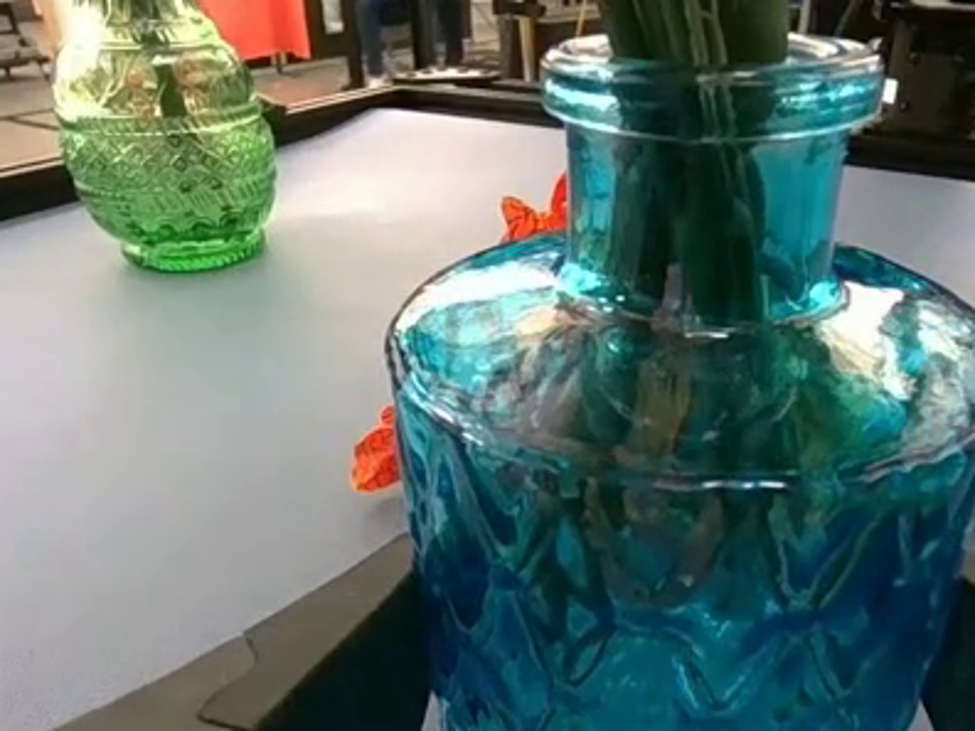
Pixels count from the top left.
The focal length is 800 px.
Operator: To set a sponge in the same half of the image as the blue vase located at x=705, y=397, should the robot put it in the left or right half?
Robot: right
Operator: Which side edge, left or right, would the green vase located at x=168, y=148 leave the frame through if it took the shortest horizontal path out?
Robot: left
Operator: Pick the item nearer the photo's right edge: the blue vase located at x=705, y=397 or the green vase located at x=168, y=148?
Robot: the blue vase
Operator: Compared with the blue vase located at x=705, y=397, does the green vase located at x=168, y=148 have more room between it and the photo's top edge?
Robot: no
